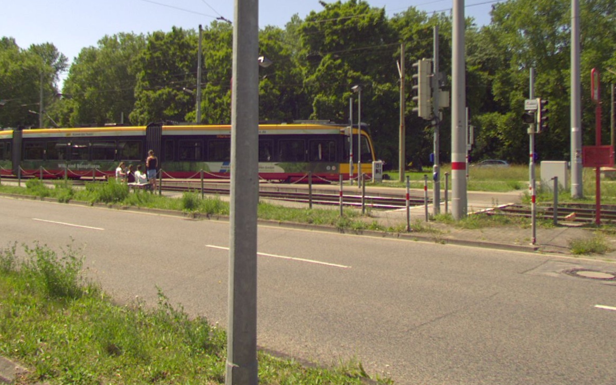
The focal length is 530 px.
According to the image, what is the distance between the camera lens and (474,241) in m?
10.2

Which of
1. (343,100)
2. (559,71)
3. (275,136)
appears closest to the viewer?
(275,136)

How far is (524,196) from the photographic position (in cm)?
2125

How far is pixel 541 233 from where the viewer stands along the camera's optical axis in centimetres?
1092

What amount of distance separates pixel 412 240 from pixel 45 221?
9012 mm

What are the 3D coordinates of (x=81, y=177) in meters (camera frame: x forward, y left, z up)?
(32.40, 14.46, 0.90)

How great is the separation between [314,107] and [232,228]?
35887 millimetres

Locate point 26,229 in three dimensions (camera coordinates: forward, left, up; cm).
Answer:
(1134, 629, -82)

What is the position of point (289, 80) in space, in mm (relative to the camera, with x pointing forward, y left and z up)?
(52200, 1910, 10825)

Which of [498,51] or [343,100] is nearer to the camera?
[343,100]

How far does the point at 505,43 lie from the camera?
67596mm

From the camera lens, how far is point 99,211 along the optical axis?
16.2m

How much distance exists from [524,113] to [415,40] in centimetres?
2986

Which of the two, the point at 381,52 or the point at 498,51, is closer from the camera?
the point at 381,52

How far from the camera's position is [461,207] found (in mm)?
17230

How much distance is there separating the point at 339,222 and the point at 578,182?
51.5ft

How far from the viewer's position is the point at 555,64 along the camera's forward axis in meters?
64.5

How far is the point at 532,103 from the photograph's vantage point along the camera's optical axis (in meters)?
19.1

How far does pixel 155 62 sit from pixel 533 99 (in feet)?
149

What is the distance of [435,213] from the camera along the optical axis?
15.2 m

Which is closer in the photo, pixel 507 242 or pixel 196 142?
pixel 507 242

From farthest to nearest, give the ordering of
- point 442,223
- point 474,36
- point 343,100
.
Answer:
point 474,36 → point 343,100 → point 442,223

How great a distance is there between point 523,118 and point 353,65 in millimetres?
29859
